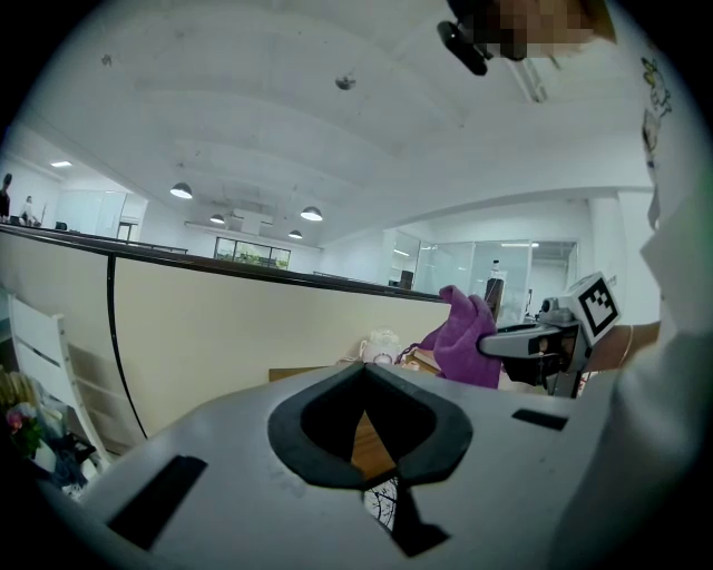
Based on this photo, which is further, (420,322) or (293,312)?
(420,322)

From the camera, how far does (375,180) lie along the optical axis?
3728mm

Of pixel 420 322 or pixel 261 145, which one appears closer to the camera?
pixel 420 322

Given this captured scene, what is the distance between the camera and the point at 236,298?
0.378 metres

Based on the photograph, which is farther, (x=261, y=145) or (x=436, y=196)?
(x=261, y=145)

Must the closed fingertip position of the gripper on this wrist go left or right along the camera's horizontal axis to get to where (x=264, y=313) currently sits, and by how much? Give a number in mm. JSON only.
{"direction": "left", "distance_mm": 264}

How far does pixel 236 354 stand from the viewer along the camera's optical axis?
14.97 inches

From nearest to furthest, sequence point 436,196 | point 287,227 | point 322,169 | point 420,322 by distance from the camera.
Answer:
point 420,322, point 436,196, point 322,169, point 287,227

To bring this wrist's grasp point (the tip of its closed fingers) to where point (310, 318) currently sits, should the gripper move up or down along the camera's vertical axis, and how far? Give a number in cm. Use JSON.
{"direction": "down", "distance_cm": 5.7}

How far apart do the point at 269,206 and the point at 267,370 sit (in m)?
6.288

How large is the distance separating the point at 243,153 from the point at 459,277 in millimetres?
5911

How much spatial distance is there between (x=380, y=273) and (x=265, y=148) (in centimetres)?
386.8

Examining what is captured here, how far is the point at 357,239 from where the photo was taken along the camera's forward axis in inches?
184.98

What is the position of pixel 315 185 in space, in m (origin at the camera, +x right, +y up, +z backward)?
(-1.197, 2.668, -4.170)

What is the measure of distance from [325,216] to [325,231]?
0.514m

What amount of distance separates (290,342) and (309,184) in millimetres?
4804

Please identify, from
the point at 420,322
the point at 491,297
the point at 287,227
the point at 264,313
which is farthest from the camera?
the point at 287,227

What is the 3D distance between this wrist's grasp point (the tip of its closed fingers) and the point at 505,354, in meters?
0.177

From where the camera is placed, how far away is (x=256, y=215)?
17.650 feet

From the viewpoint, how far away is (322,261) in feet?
19.163

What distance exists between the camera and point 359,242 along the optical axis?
15.138ft

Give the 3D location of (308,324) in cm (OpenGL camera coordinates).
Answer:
(-15.2, -12.7, -47.7)

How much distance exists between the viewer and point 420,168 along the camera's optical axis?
250.0 centimetres

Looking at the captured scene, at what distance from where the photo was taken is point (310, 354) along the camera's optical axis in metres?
0.485

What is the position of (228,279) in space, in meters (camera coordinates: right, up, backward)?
(-0.332, 0.005, -0.365)

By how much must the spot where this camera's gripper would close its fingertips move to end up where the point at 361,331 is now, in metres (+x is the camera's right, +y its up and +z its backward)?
(0.000, -0.119, -0.459)

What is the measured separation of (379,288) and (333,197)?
4.900 m
